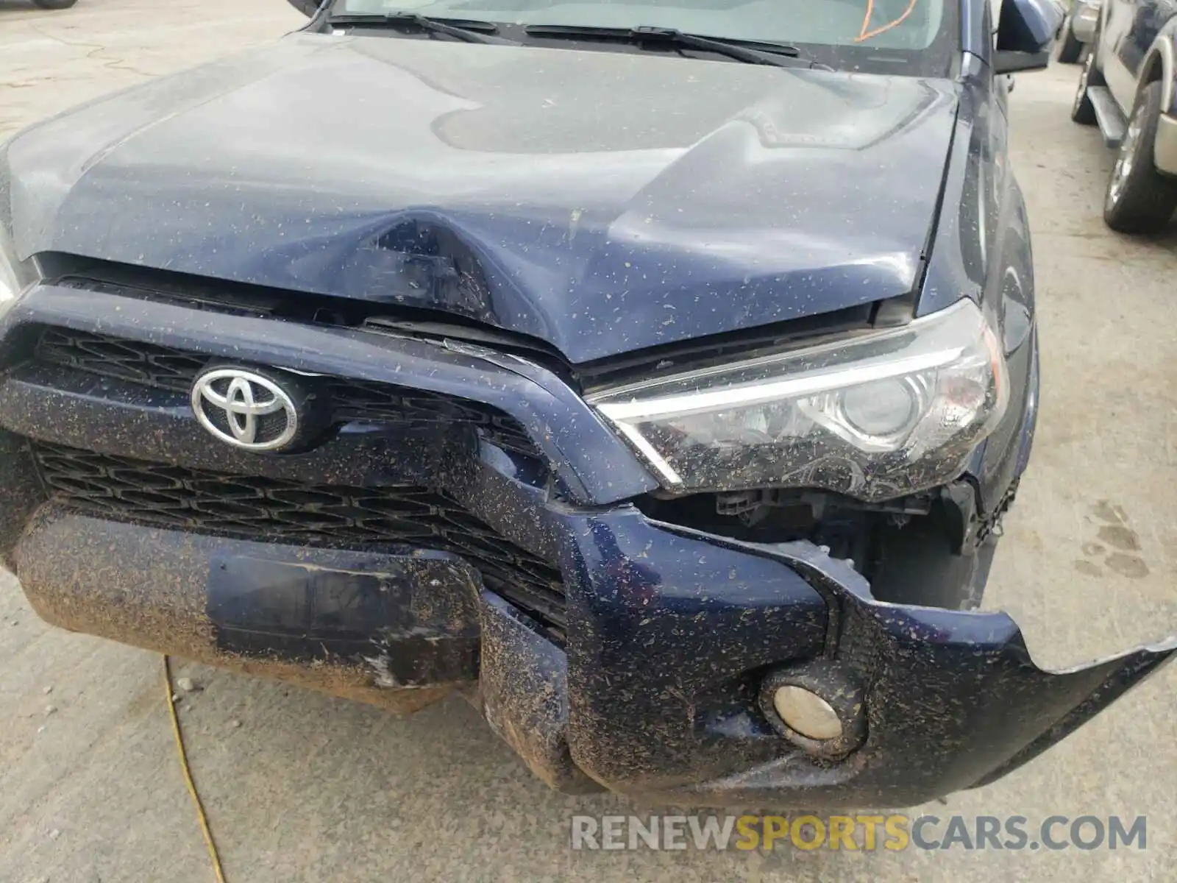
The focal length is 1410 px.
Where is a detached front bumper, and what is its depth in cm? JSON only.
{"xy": [611, 664], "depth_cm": 169.3}
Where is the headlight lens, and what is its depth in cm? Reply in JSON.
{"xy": [825, 412], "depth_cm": 166.0}
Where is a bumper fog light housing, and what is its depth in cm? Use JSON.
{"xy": [816, 708], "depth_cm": 170.6}
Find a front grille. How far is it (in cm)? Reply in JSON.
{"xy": [301, 518], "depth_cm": 193.9}
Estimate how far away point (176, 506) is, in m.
1.999
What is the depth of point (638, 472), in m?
1.653
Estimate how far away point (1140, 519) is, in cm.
305.5
